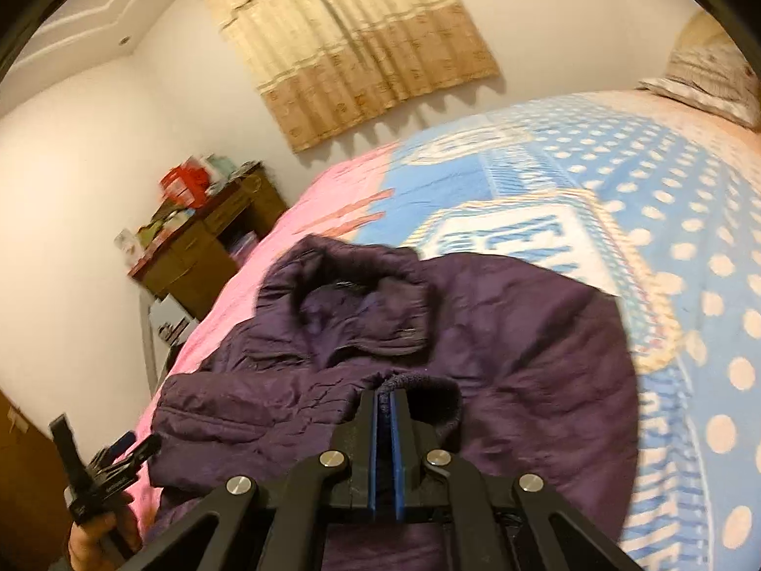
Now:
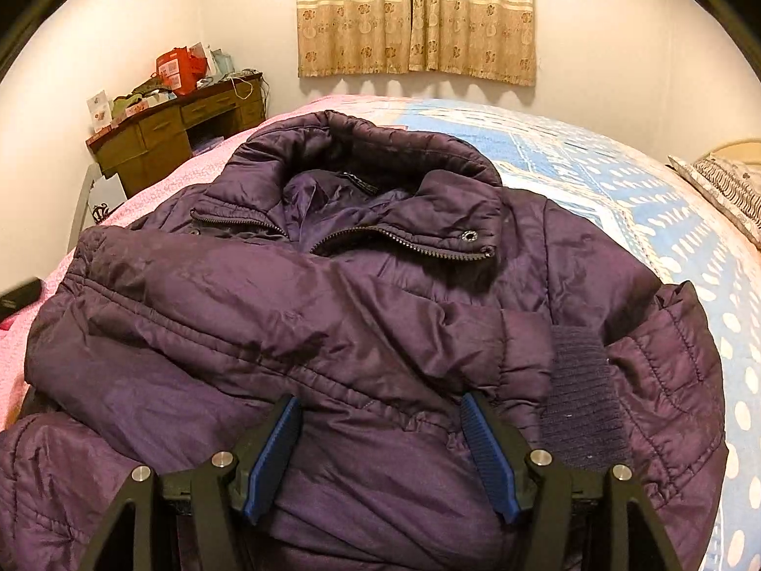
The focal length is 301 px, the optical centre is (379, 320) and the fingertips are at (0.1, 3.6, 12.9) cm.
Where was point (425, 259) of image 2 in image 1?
[389, 356]
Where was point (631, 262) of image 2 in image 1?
[558, 288]
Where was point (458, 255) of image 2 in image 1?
[404, 350]
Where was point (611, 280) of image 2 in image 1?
[532, 320]
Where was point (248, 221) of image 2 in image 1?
[281, 354]
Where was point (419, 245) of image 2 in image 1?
[381, 349]
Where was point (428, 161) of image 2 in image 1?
[378, 272]
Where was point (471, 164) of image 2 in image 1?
[399, 272]
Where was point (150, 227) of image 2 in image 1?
[217, 364]
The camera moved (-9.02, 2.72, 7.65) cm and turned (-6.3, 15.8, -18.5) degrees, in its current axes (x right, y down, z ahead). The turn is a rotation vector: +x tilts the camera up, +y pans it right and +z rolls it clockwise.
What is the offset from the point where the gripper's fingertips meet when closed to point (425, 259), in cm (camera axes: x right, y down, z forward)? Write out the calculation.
Match in image 1: (389, 356)
Lens distortion: small
Corrected for the turn = (389, 356) rotated by (6.3, -15.8, 18.5) degrees = (299, 311)
Disparity in x = 299 − 425 = -126 px
Pixels from centre = 299 − 379 = -80 px
Depth = (focal length × move right − pixels from centre × move ahead) ÷ disparity = (301 × (-9.02) − (-80) × 7.65) ÷ (-126) = (-2715.02 − (-612)) ÷ (-126) = -2103.02 ÷ (-126) = 16.7 cm
Right of the camera = (x − centre x) × depth ÷ focal length = (425 − 379) × 16.7 ÷ 301 = 2.6 cm
Down from the camera = (y − centre y) × depth ÷ focal length = (259 − 320) × 16.7 ÷ 301 = -3.4 cm
Offset = (right, down, depth) − fingertips = (2.6, -3.4, 16.7) − (0.1, 3.6, 12.9) = (2.5, -7.0, 3.8) cm
Between the fingers? no
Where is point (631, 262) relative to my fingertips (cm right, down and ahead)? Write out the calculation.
Match in image 1: (558, 288)
Lens distortion: too large to triangulate
Depth ≈ 14.4 cm
Right of the camera ≈ 16.7 cm
Down from the camera ≈ -3.8 cm
Offset = (right, down, depth) − fingertips = (16.7, -3.8, 14.4) − (0.1, 3.6, 12.9) = (16.6, -7.4, 1.5) cm
Between the fingers? no
